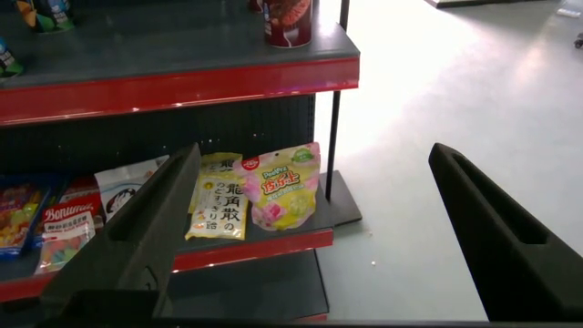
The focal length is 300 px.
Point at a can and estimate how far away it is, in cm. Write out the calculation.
Pixel: (286, 13)
Endpoints: (265, 24), (311, 24)
Size in pixels = 311 - 265 = 46 px
Actual size ≈ 6.1 cm
Depth = focal length × actual size / size in pixels = 300 × 6.1 / 46 = 39.8 cm
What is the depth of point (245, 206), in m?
0.72
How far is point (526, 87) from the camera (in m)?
2.06
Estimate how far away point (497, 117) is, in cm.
184.1
